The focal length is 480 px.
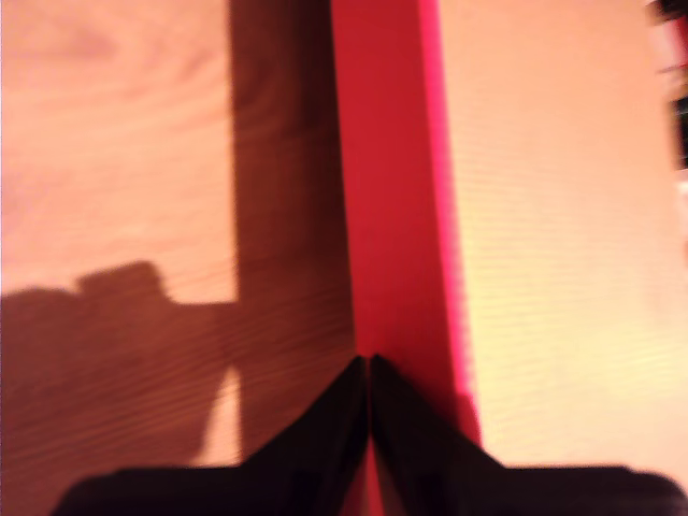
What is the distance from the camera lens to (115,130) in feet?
0.56

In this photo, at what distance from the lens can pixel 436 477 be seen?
0.06 metres

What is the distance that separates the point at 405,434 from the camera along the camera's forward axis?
0.292 ft

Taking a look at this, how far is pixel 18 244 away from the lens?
0.14 m

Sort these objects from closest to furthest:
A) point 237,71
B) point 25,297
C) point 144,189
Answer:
point 25,297
point 144,189
point 237,71

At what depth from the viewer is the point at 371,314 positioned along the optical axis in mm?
135

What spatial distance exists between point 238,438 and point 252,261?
7.2 cm

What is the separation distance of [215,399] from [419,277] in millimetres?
111

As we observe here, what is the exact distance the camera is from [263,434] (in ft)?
0.67

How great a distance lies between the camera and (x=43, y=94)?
0.506 feet

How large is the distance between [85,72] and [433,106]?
0.406 feet

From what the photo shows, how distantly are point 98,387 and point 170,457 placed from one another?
36mm

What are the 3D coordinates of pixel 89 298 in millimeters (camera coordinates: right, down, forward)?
(-86, 10, 158)

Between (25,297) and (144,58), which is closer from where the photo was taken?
(25,297)

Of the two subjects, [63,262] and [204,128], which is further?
[204,128]

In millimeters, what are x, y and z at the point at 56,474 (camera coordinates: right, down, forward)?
(-89, 62, 145)

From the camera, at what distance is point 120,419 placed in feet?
0.53
